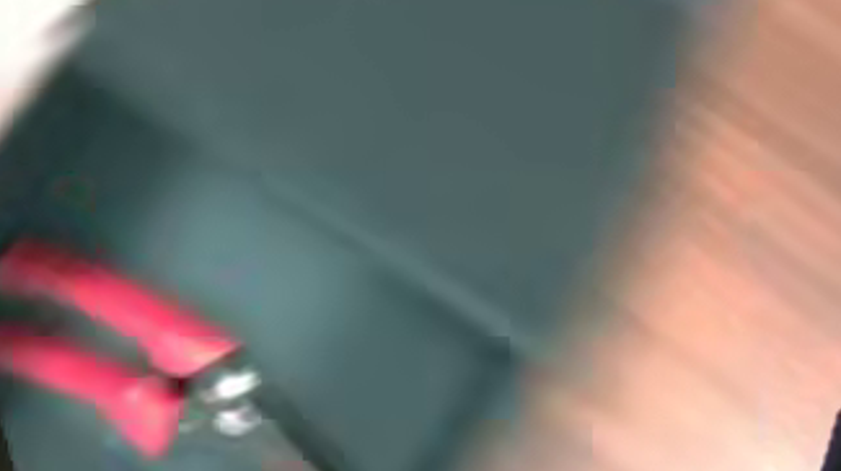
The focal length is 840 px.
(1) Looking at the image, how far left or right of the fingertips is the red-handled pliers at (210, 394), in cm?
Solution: 8.4 centimetres to the left
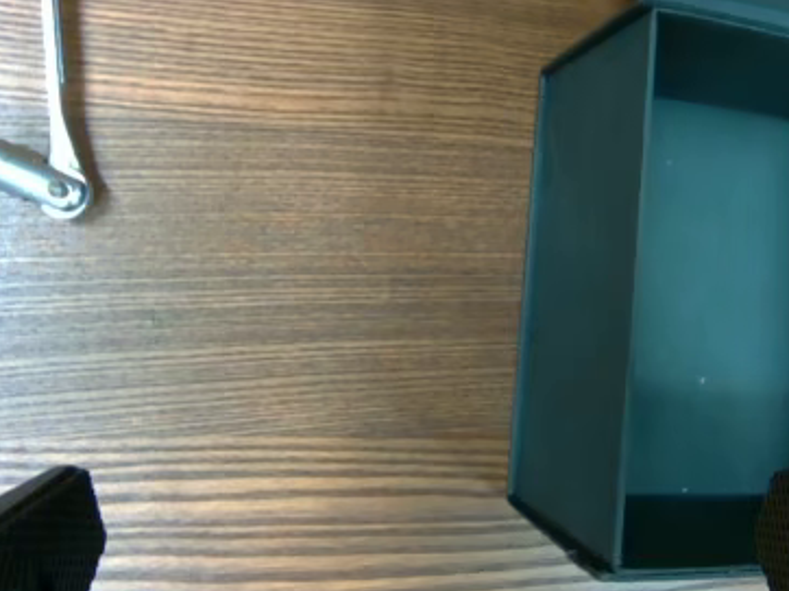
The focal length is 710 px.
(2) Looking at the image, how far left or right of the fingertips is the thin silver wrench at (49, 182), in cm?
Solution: 12.9 centimetres to the left
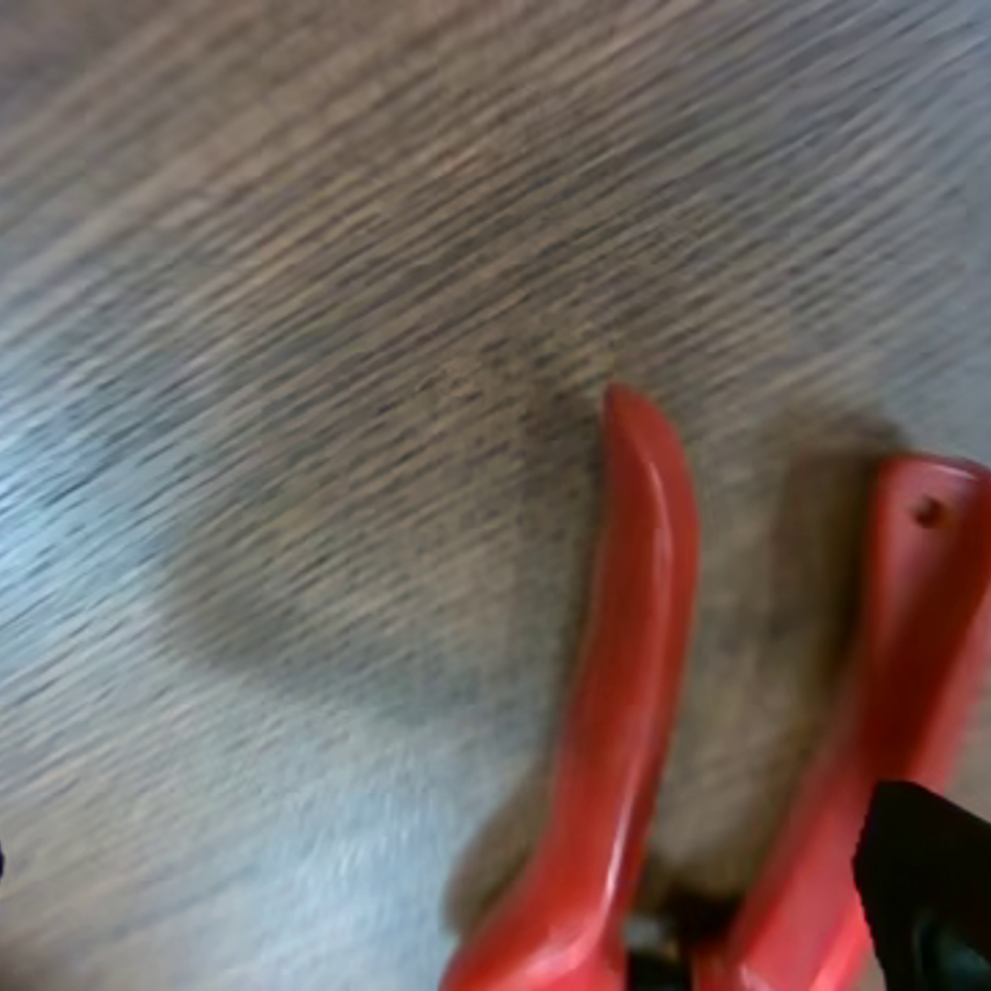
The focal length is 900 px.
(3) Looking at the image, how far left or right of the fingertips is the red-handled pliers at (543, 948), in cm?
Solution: 1.5 centimetres to the right
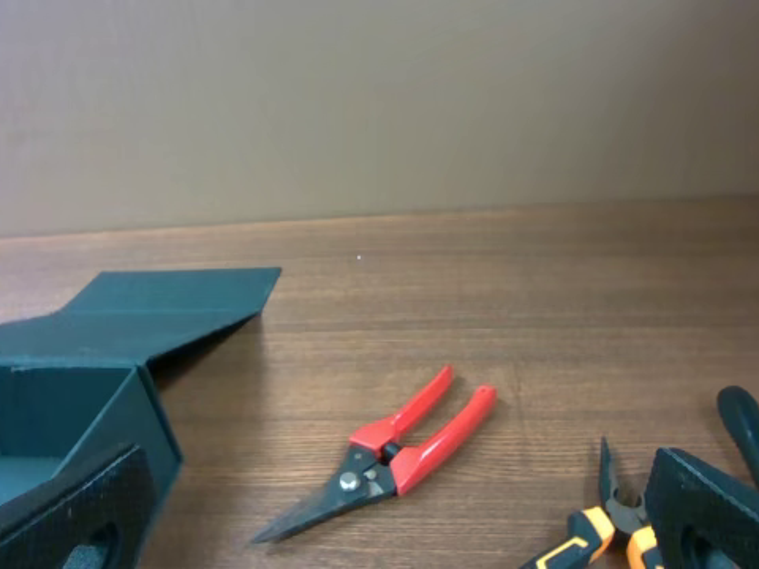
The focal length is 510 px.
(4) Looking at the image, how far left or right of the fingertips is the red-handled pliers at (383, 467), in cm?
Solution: 1.1 centimetres to the left
